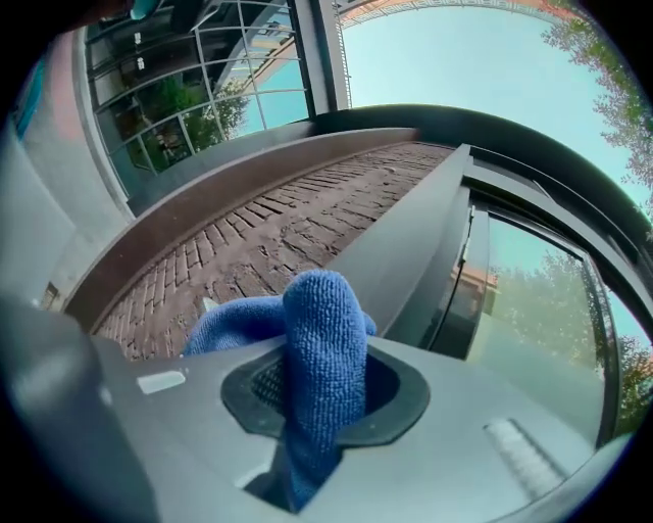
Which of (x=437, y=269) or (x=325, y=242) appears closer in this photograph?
(x=437, y=269)

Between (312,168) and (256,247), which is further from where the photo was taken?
(312,168)

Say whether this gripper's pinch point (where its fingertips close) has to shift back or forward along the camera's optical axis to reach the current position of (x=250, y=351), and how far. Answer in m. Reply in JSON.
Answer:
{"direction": "back", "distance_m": 0.042}

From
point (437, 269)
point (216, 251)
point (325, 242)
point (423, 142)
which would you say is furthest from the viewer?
point (423, 142)

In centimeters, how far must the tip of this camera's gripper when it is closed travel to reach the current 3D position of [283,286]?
28.6

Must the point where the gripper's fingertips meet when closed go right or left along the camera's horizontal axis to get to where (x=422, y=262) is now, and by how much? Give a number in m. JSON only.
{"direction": "right", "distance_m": 0.152}

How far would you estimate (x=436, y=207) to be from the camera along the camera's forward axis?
318mm

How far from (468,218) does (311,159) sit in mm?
1070

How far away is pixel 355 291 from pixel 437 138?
3515mm

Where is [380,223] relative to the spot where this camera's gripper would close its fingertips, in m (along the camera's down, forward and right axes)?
(-0.124, 0.196, 0.112)

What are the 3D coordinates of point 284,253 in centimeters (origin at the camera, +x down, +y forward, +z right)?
(-1.2, 45.8, -13.5)

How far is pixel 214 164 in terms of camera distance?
2.63 meters

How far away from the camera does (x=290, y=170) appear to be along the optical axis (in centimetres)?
96.2

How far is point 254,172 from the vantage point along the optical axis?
810mm

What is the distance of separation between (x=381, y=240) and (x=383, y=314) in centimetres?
13.7

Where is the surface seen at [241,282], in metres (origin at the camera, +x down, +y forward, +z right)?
(0.070, 0.399, -0.247)

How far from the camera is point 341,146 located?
3.893ft

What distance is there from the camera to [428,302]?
30.1 cm

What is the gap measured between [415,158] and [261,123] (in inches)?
169.14

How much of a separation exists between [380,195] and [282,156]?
0.70 metres

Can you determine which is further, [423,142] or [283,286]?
[423,142]

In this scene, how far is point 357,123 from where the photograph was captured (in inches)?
115.25

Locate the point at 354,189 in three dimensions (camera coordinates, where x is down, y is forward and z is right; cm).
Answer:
(-34.5, 73.6, 13.1)

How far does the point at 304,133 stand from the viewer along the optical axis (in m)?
3.62

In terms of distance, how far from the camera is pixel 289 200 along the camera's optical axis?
730 mm

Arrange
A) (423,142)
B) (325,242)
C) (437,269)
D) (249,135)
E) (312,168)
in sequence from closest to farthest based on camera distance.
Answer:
(437,269)
(325,242)
(312,168)
(423,142)
(249,135)

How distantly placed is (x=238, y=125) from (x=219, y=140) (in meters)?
0.62
